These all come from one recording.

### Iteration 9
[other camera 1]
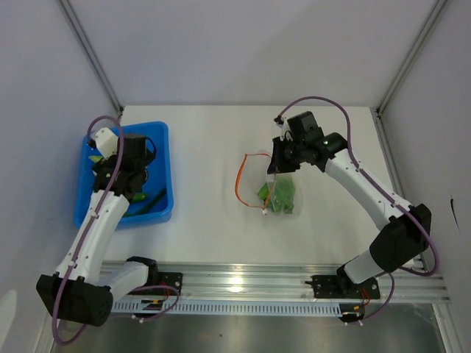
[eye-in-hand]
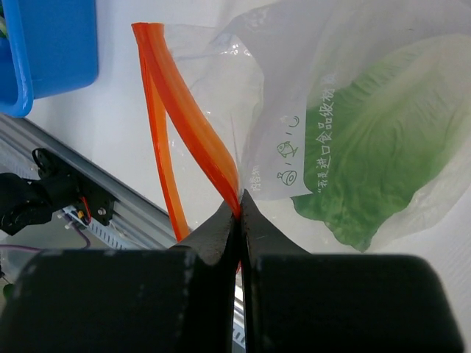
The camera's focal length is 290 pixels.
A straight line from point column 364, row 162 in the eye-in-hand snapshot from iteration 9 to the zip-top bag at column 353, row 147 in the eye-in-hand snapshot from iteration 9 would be two centimetres long.
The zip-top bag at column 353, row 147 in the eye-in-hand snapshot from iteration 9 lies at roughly twenty-nine centimetres from the camera.

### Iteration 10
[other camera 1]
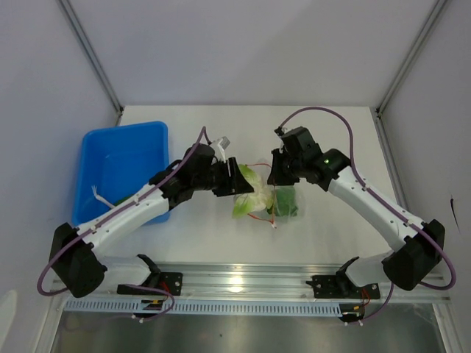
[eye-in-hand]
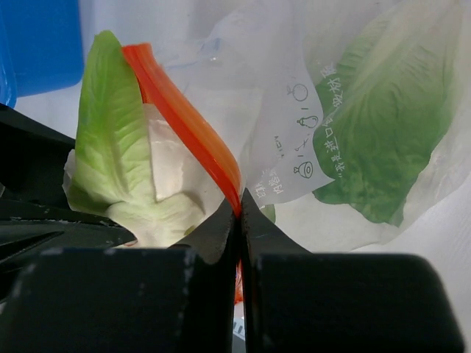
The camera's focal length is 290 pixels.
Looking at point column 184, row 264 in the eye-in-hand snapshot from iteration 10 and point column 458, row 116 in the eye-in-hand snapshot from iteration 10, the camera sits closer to point column 184, row 264 in the eye-in-hand snapshot from iteration 10.
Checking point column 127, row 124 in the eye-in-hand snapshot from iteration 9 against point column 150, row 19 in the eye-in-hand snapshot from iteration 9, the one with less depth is point column 150, row 19 in the eye-in-hand snapshot from iteration 9.
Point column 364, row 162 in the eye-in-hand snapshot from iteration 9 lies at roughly twenty-eight centimetres from the camera.
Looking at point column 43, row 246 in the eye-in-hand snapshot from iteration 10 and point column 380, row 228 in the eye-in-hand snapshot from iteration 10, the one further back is point column 380, row 228 in the eye-in-hand snapshot from iteration 10.
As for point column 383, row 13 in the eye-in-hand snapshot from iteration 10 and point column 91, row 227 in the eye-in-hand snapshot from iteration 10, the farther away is point column 383, row 13 in the eye-in-hand snapshot from iteration 10.
